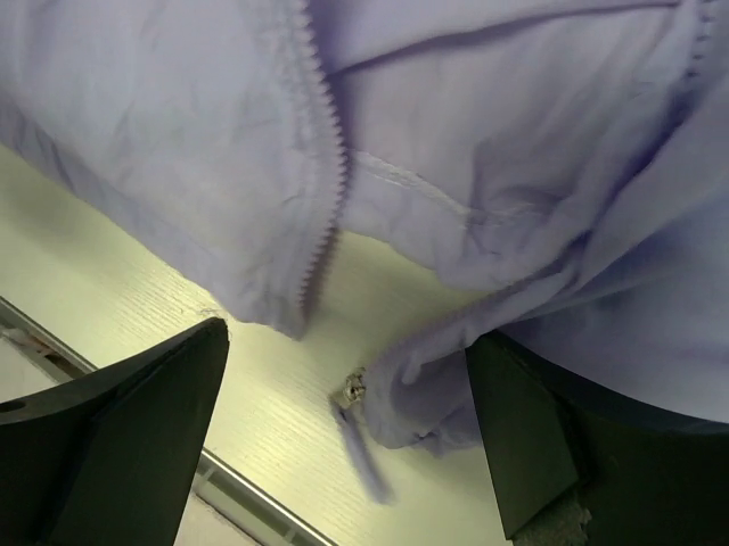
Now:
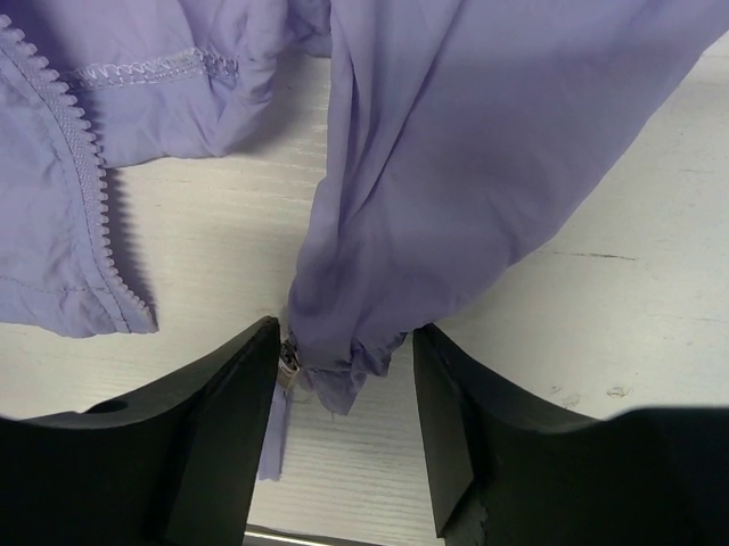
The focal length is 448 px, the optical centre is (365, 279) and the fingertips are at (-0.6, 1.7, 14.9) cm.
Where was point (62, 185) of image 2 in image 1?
[294, 216]
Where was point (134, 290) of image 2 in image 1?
[300, 306]
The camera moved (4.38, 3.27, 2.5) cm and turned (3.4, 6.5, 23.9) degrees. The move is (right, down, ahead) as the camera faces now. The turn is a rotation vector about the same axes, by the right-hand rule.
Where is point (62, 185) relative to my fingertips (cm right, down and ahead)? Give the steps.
Match in image 1: (294, 216)
Lens distortion: small
Without the rotation = (294, 216) rotated by (-3.4, -6.5, -23.9) degrees = (228, 286)
Shift in x = 228 - 62 = 166 px
Pixels from centre = 228 - 365 = -137 px
Depth = (focal length * move right - pixels from centre * move ahead) / shift = (448 * 4.38 - (-137) * 2.5) / 166 = (1962.24 - (-342.5)) / 166 = 2304.74 / 166 = 13.9 cm
Right of the camera = (x - centre x) * depth / focal length = (62 - 365) * 13.9 / 448 = -9.4 cm
Down from the camera = (y - centre y) * depth / focal length = (185 - 279) * 13.9 / 448 = -2.9 cm
Offset = (right, down, depth) - fingertips = (-9.4, -2.9, 13.9) - (-0.6, 1.7, 14.9) = (-8.8, -4.6, -1.0) cm
Is that point where the fingertips would close? no
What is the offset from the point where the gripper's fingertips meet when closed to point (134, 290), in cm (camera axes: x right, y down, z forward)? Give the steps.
Match in image 1: (300, 306)
Lens distortion: small
Without the rotation = (300, 306) rotated by (-3.4, -6.5, -23.9) degrees = (271, 368)
Shift in x = 271 - 134 = 137 px
Pixels from centre = 271 - 365 = -94 px
Depth = (focal length * move right - pixels from centre * move ahead) / shift = (448 * 4.38 - (-94) * 2.5) / 137 = (1962.24 - (-235)) / 137 = 2197.24 / 137 = 16.0 cm
Right of the camera = (x - centre x) * depth / focal length = (134 - 365) * 16.0 / 448 = -8.2 cm
Down from the camera = (y - centre y) * depth / focal length = (290 - 279) * 16.0 / 448 = 0.4 cm
Offset = (right, down, depth) - fingertips = (-8.2, 0.4, 16.0) - (-0.6, 1.7, 14.9) = (-7.6, -1.3, 1.1) cm
Is that point where the fingertips would close? no
